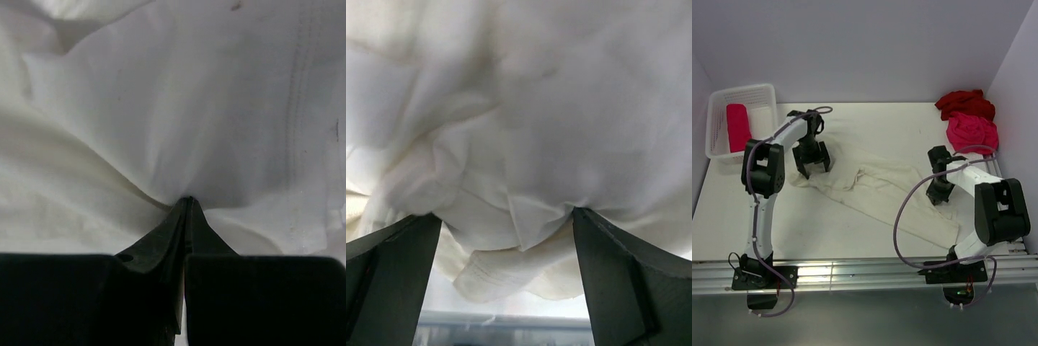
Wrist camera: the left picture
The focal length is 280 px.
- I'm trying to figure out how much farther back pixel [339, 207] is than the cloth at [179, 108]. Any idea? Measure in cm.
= 2.8
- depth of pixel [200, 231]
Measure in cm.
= 9.9
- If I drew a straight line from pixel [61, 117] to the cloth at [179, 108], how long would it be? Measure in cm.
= 4.9
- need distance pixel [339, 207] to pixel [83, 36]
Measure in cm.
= 14.6
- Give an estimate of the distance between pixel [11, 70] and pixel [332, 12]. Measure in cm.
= 11.8
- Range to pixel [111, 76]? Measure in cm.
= 11.1
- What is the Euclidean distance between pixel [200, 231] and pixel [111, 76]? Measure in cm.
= 6.8
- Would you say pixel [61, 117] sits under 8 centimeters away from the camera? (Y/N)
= N
